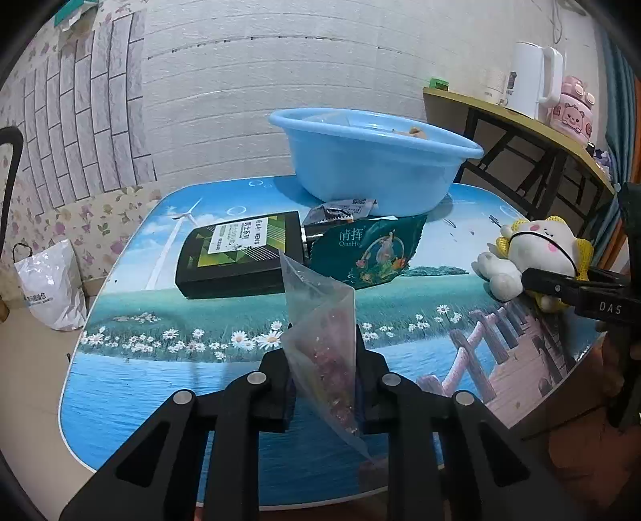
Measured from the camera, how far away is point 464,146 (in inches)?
9.78

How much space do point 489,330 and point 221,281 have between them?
188 mm

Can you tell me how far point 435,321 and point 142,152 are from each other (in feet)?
2.711

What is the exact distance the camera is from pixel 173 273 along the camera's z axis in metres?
0.174

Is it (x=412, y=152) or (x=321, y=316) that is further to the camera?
(x=412, y=152)

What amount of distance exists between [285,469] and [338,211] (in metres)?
0.175

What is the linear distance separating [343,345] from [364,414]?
29mm

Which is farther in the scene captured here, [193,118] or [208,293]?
[193,118]

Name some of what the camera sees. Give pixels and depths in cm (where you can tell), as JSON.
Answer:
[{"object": "silvery wrapper", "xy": [345, 209]}, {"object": "blue basin", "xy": [373, 160], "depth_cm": 18.9}, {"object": "clear snack bag", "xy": [323, 333]}, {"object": "green packet", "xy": [369, 253], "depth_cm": 15.3}, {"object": "black box", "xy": [240, 253], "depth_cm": 15.3}]

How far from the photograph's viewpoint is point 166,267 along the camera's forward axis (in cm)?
18.0

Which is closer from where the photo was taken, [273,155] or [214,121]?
[214,121]

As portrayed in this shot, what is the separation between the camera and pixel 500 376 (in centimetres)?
11.6

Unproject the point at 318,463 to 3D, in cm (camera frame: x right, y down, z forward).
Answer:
(-0.2, 8.8, 8.6)

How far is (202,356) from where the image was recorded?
12.4 centimetres

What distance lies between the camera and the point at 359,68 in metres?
0.557

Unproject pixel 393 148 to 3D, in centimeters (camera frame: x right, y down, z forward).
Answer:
(5.5, -9.3, 17.0)

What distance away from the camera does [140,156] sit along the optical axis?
54.3 cm

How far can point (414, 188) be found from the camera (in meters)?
0.212
